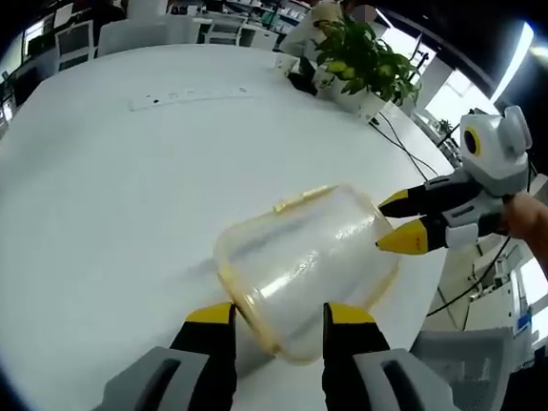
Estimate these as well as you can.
Question: So how far away from us is the spot at (x=439, y=212) in this picture?
Answer: Around 13.4 cm.

Question: What's the distance to the potted plant @ (x=365, y=61) from the camera position?
Answer: That's 44.8 cm.

Question: When you look at this photo, can you tell me which of the two, the spot at (x=288, y=295) or the spot at (x=335, y=167), is positioned farther away from the camera that took it?
Answer: I'd go with the spot at (x=335, y=167).

Question: Report the depth value at the white power strip @ (x=190, y=96).
Answer: 34.1 cm, roughly.

Question: Let me know how far beyond the spot at (x=259, y=149) the spot at (x=391, y=69) sits along the viewing direction.
Answer: Around 11.2 cm, I think.

Question: Of the spot at (x=253, y=133) and the spot at (x=147, y=64), which lies nearer to the camera?
Answer: The spot at (x=253, y=133) sits closer.

Question: Checking: how far is the spot at (x=147, y=64) from the white power strip @ (x=190, y=96)?
Answer: Around 29.5 cm, point to point.

